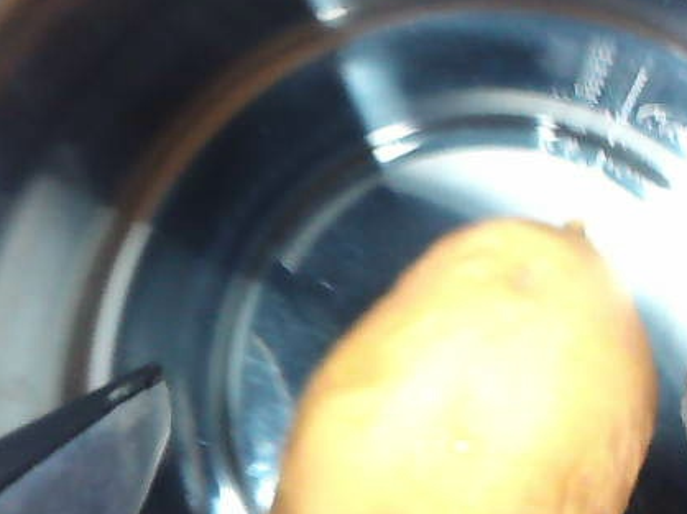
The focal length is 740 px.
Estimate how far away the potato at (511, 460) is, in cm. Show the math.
Real size ≈ 5.7 cm
Endpoints: (304, 392), (629, 499)
Size in pixels = √((629 - 304)² + (499 - 392)²) = 342 px
Distance = focal length · real size / size in pixels = 740 · 5.7 / 342 = 12.3 cm
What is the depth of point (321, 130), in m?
0.188
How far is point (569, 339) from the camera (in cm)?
12.1
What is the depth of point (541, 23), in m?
0.165
